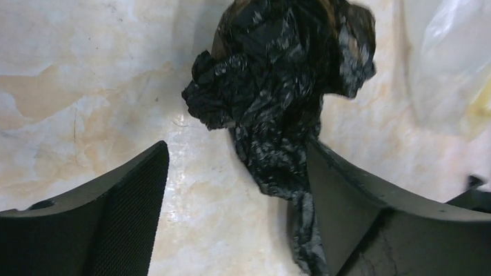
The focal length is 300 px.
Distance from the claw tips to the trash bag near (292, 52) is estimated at 2.7 inches.
